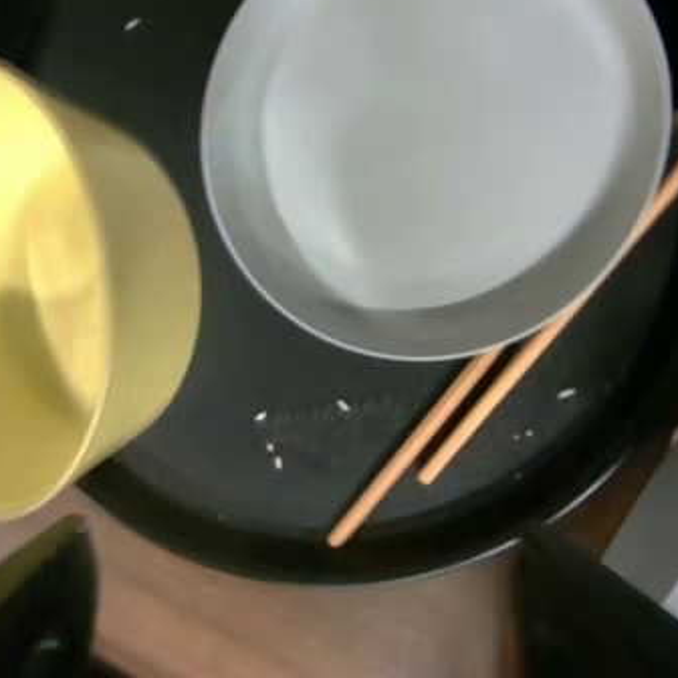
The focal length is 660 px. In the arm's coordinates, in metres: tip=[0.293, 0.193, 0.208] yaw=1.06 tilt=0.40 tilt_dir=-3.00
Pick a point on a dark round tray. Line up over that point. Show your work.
Dark round tray: at (309, 404)
Spot straight below the gripper: (405, 346)
Offset right in the image ≈ -0.046 m
Offset up in the image ≈ -0.035 m
Image right, in the arm's axes = (cos(yaw), sin(yaw)) = (cos(1.06), sin(1.06)) = (0.489, 0.872)
Image up, in the arm's axes = (-sin(yaw), cos(yaw)) = (-0.872, 0.489)
Move = offset right × image right + offset up × image up = -0.046 × (0.489, 0.872) + (-0.035) × (-0.872, 0.489) = (0.008, -0.057) m
New position = tip + move = (0.293, 0.193) + (0.008, -0.057) = (0.301, 0.136) m
Length of the move = √(0.008² + (-0.057)²) = 0.058 m
Lined up to begin with (within 0.02 m)? 0.058 ≥ 0.02, so no
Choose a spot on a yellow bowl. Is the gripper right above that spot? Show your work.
Yellow bowl: at (27, 305)
Spot straight below the gripper: (405, 346)
Offset right in the image ≈ -0.122 m
Offset up in the image ≈ 0.021 m
Image right, in the arm's axes = (cos(yaw), sin(yaw)) = (cos(1.06), sin(1.06)) = (0.489, 0.872)
Image up, in the arm's axes = (-sin(yaw), cos(yaw)) = (-0.872, 0.489)
Move = offset right × image right + offset up × image up = -0.122 × (0.489, 0.872) + 0.021 × (-0.872, 0.489) = (-0.078, -0.096) m
New position = tip + move = (0.293, 0.193) + (-0.078, -0.096) = (0.215, 0.097) m
Length of the move = √((-0.078)² + (-0.096)²) = 0.124 m
Lined up (within 0.02 m)? 0.124 ≥ 0.02, so no
